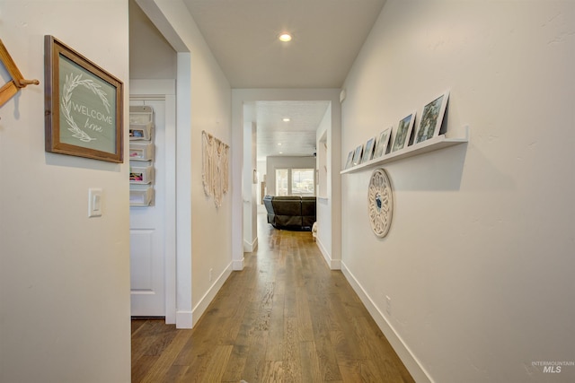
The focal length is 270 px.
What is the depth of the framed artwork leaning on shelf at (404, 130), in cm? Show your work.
Edge pixels: (414, 113), (391, 151)
Real size ≈ 28.3 cm
Apparent size = √((414 - 391)² + (151 - 113)²) = 44 px
Distance = focal length · real size / apparent size = 270 · 28.3 / 44 = 173.7 cm
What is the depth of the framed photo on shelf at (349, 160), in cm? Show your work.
Edge pixels: (352, 150), (348, 168)
Real size ≈ 21.6 cm
Apparent size = √((352 - 348)² + (168 - 150)²) = 18 px
Distance = focal length · real size / apparent size = 270 · 21.6 / 18 = 324.0 cm
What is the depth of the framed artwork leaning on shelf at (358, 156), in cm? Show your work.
Edge pixels: (359, 145), (356, 165)
Real size ≈ 21.4 cm
Apparent size = √((359 - 356)² + (165 - 145)²) = 20 px
Distance = focal length · real size / apparent size = 270 · 21.4 / 20 = 288.9 cm
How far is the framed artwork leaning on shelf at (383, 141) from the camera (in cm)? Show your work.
Edge pixels: (386, 128), (379, 157)
Real size ≈ 22.3 cm
Apparent size = √((386 - 379)² + (157 - 128)²) = 30 px
Distance = focal length · real size / apparent size = 270 · 22.3 / 30 = 200.7 cm
